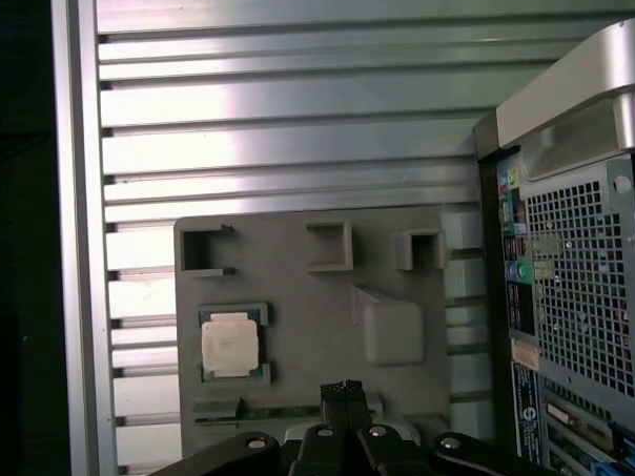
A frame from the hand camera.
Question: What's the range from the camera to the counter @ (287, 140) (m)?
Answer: Measured from the camera, the counter @ (287, 140) is 0.349 metres away.

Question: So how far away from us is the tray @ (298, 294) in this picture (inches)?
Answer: The tray @ (298, 294) is at a depth of 13.3 inches.

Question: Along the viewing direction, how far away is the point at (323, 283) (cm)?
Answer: The range from the camera to the point at (323, 283) is 33.9 centimetres.

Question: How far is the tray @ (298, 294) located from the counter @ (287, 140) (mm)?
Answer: The distance separating the tray @ (298, 294) and the counter @ (287, 140) is roughly 128 millimetres.

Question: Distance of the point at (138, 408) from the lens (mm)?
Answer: From where the picture was taken, the point at (138, 408) is about 339 millimetres away.

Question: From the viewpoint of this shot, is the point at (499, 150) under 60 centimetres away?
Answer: Yes

